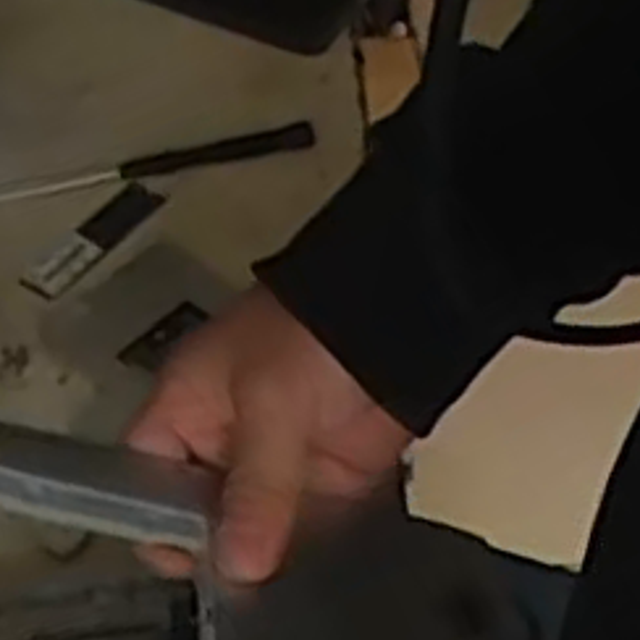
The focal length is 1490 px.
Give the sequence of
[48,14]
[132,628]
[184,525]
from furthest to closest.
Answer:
1. [48,14]
2. [132,628]
3. [184,525]

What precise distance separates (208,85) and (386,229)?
0.256 meters

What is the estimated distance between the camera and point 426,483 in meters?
0.488

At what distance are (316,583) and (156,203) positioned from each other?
23.2cm

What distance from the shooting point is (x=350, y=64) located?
0.727 meters

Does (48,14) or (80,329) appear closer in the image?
(80,329)

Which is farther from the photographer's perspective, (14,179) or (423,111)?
(14,179)

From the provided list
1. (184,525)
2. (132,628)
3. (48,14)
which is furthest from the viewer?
(48,14)

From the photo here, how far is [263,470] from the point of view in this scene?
44.2 centimetres

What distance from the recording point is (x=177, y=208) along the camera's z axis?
655 millimetres

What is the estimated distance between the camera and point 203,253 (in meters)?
0.646

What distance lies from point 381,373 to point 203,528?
0.077 m

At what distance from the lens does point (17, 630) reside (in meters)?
0.503

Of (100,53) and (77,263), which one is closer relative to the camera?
(77,263)

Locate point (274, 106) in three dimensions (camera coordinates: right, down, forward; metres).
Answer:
(-0.021, -0.099, 0.696)

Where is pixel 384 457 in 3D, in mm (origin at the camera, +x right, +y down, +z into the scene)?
(21, 44, 482)

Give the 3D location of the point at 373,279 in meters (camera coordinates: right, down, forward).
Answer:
(0.017, -0.013, 0.470)

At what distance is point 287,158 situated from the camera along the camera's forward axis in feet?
2.226

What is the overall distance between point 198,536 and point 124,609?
7.7 centimetres

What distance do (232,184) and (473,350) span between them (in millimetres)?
222

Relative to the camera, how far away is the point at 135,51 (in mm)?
710

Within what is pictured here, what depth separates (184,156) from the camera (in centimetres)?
67.0
